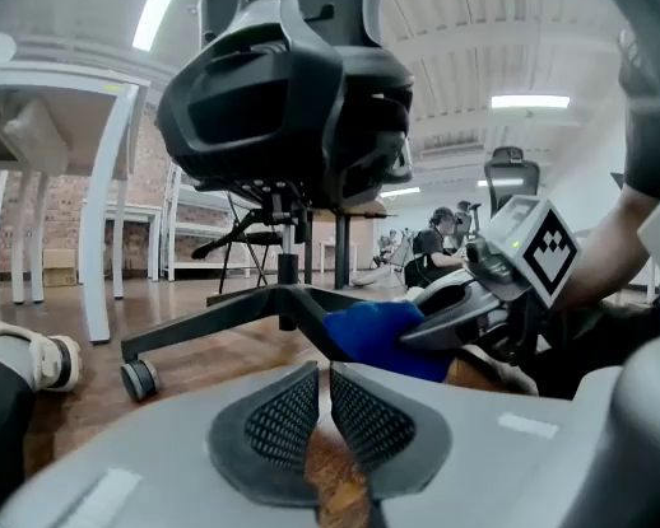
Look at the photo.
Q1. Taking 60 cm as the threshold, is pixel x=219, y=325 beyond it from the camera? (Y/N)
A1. N

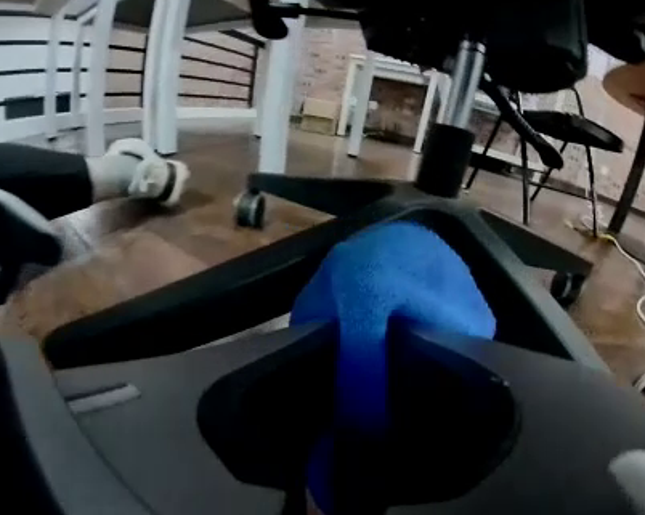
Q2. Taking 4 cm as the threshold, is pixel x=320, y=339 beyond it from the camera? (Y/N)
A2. Y

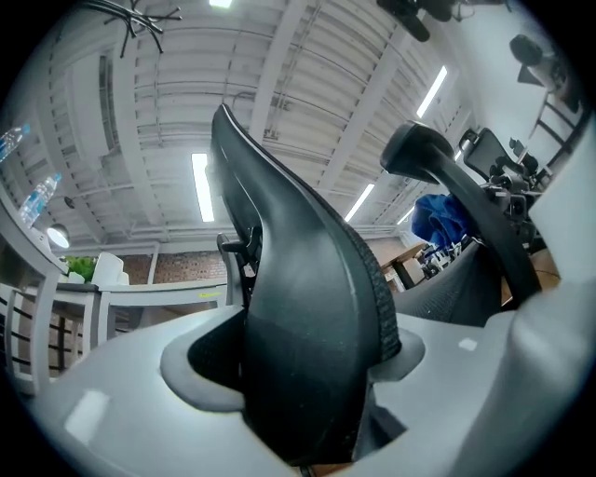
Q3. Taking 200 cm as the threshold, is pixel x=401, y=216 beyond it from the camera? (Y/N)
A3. Y

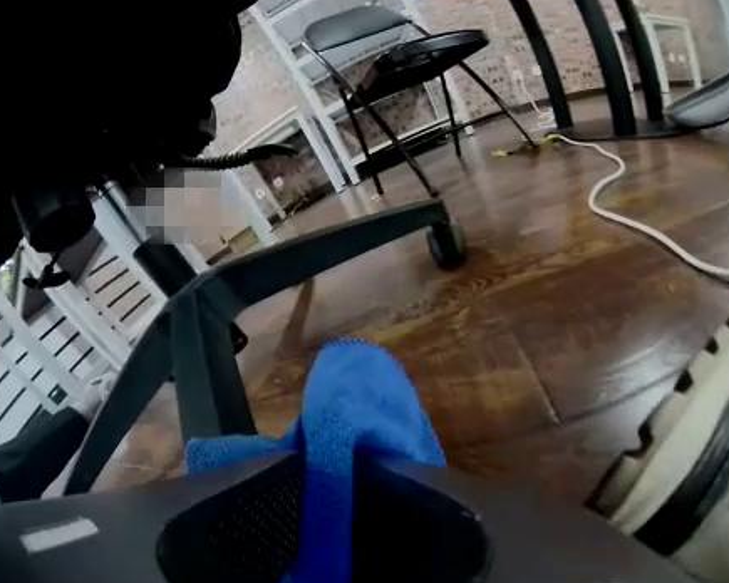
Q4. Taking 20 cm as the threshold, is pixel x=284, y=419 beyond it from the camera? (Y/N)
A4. Y

